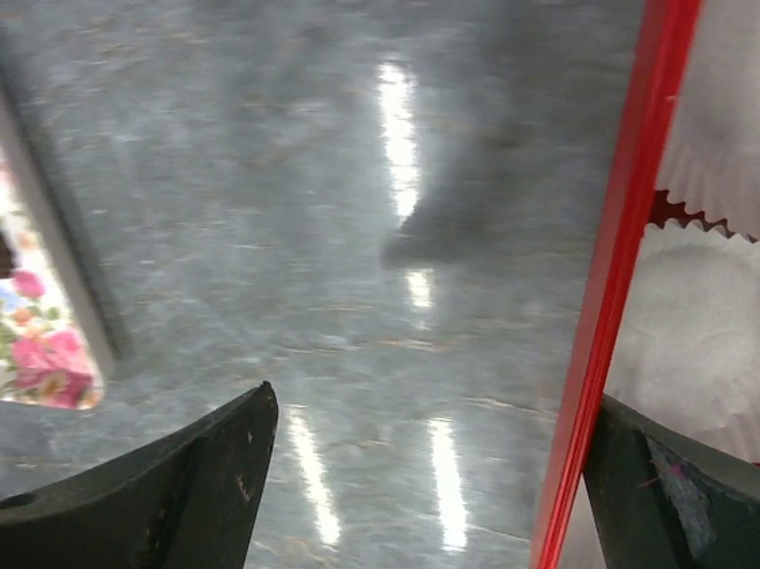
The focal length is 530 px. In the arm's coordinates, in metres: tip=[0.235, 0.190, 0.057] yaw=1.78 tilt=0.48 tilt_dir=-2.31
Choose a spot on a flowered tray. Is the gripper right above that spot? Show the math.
Flowered tray: at (49, 370)
Spot straight below the gripper: (460, 325)
Offset right in the image: about -0.207 m
Offset up in the image: about -0.051 m
Image right, in the arm's axes = (cos(yaw), sin(yaw)) = (cos(1.78), sin(1.78)) = (-0.208, 0.978)
Image up, in the arm's axes = (-sin(yaw), cos(yaw)) = (-0.978, -0.208)
Move = offset right * image right + offset up * image up = -0.207 * (-0.208, 0.978) + (-0.051) * (-0.978, -0.208) = (0.093, -0.192) m
Goal = tip + move = (0.235, 0.190) + (0.093, -0.192) = (0.328, -0.002) m
Length of the move = sqrt(0.093^2 + (-0.192)^2) = 0.213 m
Lined up (within 0.02 m)? 0.213 >= 0.02, so no
